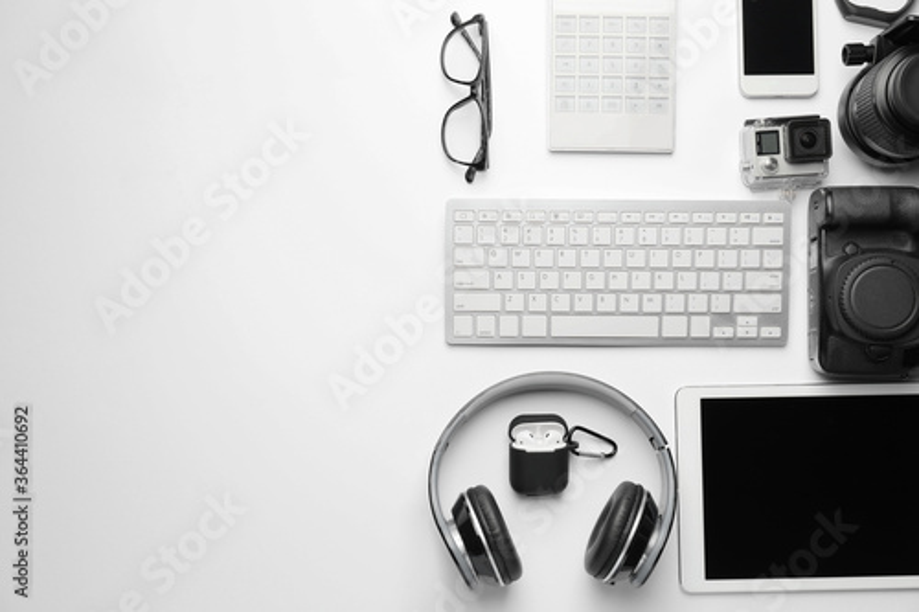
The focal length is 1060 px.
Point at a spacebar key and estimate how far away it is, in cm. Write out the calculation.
Location: (605, 326)
Opposite edges: (552, 328), (658, 326)
Apparent size = sqrt((658 - 552)**2 + (328 - 326)**2) = 106 px
Physical size ~ 8.9 cm
Distance from the camera = focal length * physical size / apparent size = 1060 * 8.9 / 106 = 89.0 cm
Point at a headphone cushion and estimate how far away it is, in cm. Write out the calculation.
Location: (622, 532)
Opposite edges: (598, 578), (644, 487)
Apparent size = sqrt((644 - 598)**2 + (578 - 487)**2) = 102 px
Physical size ~ 7.8 cm
Distance from the camera = focal length * physical size / apparent size = 1060 * 7.8 / 102 = 81.1 cm
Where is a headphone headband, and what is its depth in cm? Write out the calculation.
Location: (574, 388)
Opposite edges: (434, 447), (673, 464)
Apparent size = sqrt((673 - 434)**2 + (464 - 447)**2) = 240 px
Physical size ~ 19.4 cm
Distance from the camera = focal length * physical size / apparent size = 1060 * 19.4 / 240 = 85.7 cm
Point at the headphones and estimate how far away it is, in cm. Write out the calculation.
Location: (614, 526)
Opposite edges: (429, 497), (675, 500)
Apparent size = sqrt((675 - 429)**2 + (500 - 497)**2) = 246 px
Physical size ~ 19.1 cm
Distance from the camera = focal length * physical size / apparent size = 1060 * 19.1 / 246 = 82.3 cm
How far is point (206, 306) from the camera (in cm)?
89.1
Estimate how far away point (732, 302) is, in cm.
88.8
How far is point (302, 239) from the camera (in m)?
0.891
